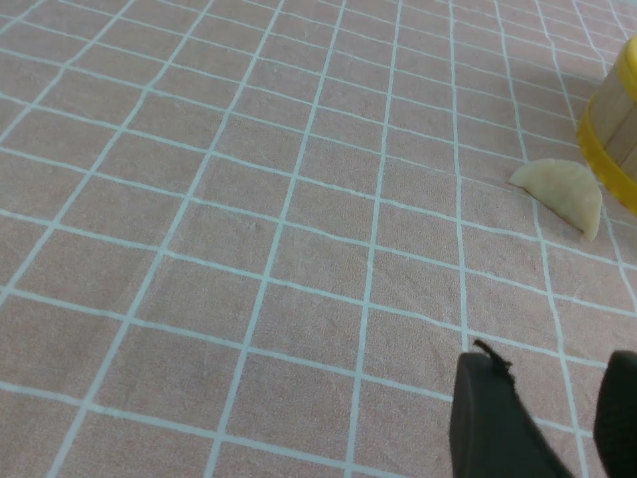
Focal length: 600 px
Depth reading at the spot at pixel column 425, row 412?
[A] 14.1 in
[B] 4.2 in
[C] 6.3 in
[D] 9.4 in
D
How far into the scene is the dumpling @ column 561, row 194, counting from the camera?
[A] 28.7 in
[B] 7.7 in
[C] 14.9 in
[D] 55.5 in
C
In this image, is the spot at pixel column 214, row 102 over 30 in away from the camera?
[A] No
[B] Yes
A
